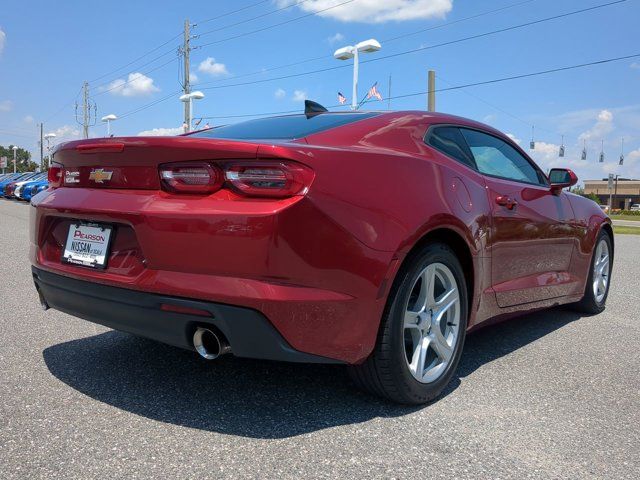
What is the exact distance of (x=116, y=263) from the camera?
2.48 m

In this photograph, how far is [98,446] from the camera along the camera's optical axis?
2.22 metres

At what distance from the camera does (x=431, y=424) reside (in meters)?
2.57

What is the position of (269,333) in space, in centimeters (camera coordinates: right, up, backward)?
(-19, -36, -222)

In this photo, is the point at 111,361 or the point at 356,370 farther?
the point at 111,361

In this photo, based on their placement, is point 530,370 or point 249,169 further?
point 530,370

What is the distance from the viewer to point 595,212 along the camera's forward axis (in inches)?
194

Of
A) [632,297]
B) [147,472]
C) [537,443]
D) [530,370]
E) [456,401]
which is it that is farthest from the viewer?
[632,297]

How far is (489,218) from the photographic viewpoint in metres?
3.24

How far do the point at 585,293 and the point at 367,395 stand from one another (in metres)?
2.88

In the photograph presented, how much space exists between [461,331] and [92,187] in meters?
1.98

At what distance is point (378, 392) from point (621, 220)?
153ft

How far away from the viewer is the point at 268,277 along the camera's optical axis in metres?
2.19

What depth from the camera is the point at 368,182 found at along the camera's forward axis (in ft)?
8.14

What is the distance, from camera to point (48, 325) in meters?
4.04

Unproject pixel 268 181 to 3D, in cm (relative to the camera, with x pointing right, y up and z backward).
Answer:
(-20, 23, -224)

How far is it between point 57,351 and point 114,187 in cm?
141

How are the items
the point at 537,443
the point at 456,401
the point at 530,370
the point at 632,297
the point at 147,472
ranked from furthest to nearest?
1. the point at 632,297
2. the point at 530,370
3. the point at 456,401
4. the point at 537,443
5. the point at 147,472

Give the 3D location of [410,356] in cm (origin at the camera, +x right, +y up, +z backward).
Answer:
(45, -58, -286)

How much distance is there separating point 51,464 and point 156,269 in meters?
0.80

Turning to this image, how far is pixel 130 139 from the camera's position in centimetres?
251

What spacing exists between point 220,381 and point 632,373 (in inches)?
94.2

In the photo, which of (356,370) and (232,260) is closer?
(232,260)
